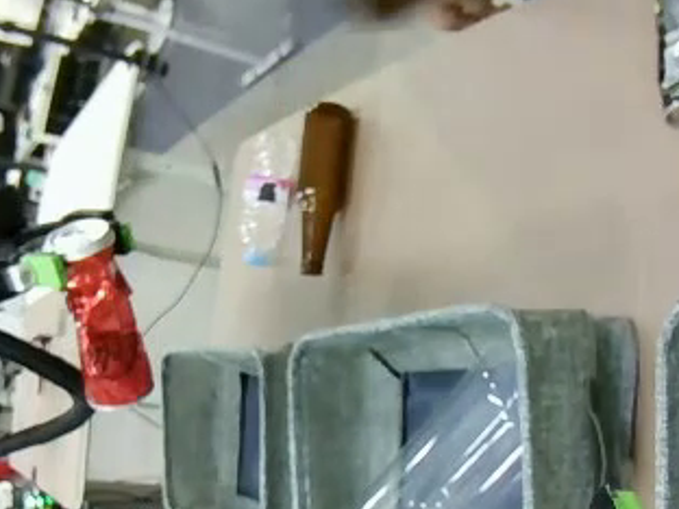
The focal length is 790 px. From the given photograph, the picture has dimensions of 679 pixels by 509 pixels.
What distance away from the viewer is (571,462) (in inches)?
16.23

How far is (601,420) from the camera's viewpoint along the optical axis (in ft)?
1.455

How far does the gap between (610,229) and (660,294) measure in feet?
0.219

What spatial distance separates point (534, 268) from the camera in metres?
0.567

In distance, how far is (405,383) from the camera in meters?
0.646

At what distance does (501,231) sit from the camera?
608 mm

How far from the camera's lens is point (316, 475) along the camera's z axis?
2.049ft

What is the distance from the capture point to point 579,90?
0.554m

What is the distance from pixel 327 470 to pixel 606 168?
1.065ft

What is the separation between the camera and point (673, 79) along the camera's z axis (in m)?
0.409

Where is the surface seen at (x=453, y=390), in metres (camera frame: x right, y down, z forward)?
(0.088, 0.104, 0.601)

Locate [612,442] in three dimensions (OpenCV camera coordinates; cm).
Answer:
(16.2, 10.8, 44.0)

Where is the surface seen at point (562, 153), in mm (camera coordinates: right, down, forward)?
(161, -76, 560)

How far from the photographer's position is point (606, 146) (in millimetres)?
522
